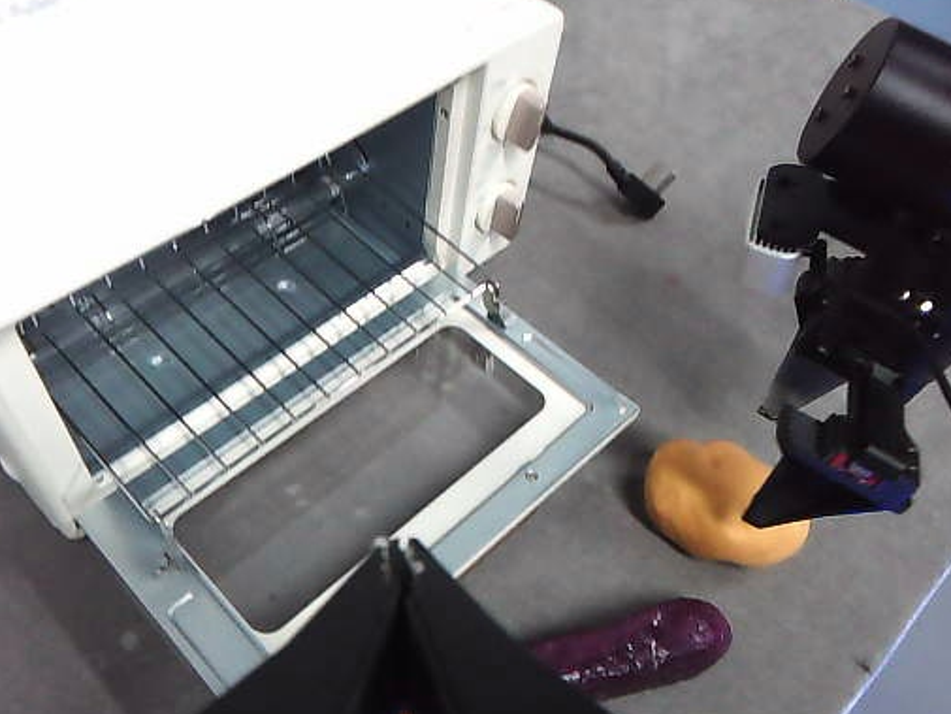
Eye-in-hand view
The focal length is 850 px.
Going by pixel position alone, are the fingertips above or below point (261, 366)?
Below
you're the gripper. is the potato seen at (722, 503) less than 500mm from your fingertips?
Yes
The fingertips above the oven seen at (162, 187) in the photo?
No
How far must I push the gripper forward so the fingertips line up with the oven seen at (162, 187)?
~280mm
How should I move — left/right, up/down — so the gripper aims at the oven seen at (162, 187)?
Left by 105mm / up by 24mm
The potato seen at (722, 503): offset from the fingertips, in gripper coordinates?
Right by 177mm / down by 151mm / forward by 317mm
